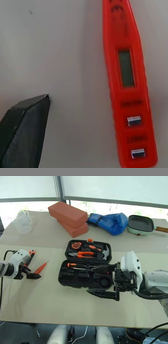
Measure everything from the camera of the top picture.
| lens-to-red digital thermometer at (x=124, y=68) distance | 9 cm. |
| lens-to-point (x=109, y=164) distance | 10 cm. |
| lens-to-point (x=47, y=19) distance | 11 cm. |
